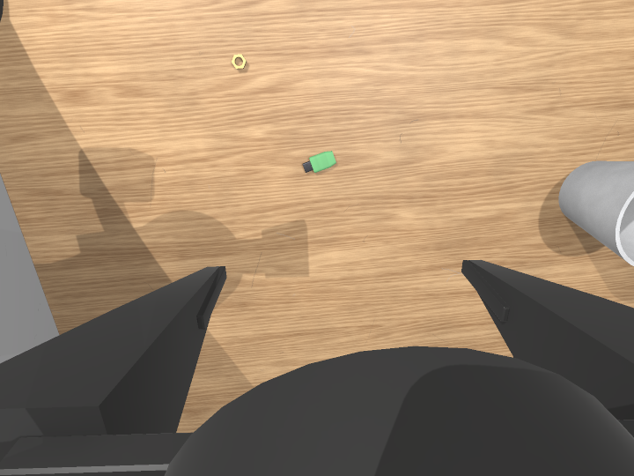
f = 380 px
The plug near 320,162 or the spot at 16,312: which one is nearer the camera?
A: the plug near 320,162 B: the spot at 16,312
Answer:
A
The cup near 602,204 or the spot at 110,278: which one is nearer the camera?
A: the cup near 602,204 B: the spot at 110,278
Answer:
A
The spot at 396,65 or the spot at 450,220: which one is nearer the camera?
A: the spot at 396,65 B: the spot at 450,220
Answer:
A
The spot at 449,329 or the nut near 234,61: which one is nearer the camera?
A: the nut near 234,61 B: the spot at 449,329
Answer:
A
what depth is the spot at 614,7 at
A: 14 centimeters B: 29 centimeters
Answer:
B
